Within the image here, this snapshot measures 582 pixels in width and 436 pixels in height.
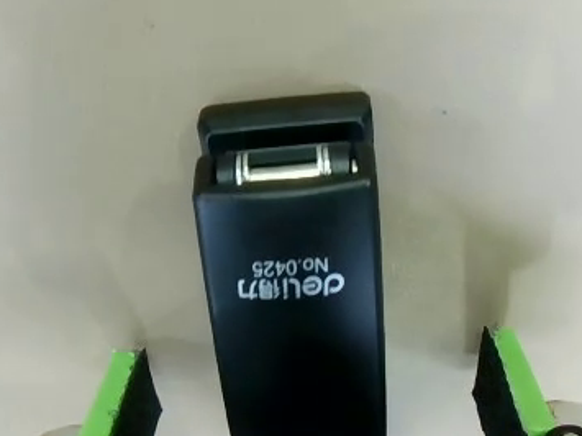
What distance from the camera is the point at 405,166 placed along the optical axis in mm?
125

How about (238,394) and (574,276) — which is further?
(574,276)

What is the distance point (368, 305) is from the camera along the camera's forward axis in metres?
0.105

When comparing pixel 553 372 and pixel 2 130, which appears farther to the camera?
pixel 553 372

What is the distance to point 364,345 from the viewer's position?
108 mm

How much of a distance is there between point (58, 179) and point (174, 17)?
0.048 meters

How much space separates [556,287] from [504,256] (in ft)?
0.068

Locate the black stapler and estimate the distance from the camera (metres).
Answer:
(291, 331), 0.106 metres

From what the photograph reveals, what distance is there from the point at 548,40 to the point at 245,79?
62 mm

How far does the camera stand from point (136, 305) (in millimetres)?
149

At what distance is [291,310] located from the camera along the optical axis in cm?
10.4

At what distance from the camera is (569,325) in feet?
0.504

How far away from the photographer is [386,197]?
0.130 m

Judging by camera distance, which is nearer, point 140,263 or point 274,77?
point 274,77

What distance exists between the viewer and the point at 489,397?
133 mm

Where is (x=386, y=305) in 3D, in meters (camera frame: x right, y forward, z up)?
(0.024, 0.148, -0.022)

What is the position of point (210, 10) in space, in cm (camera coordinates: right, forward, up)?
(-1.5, 10.7, 3.9)

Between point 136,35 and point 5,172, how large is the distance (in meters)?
0.048
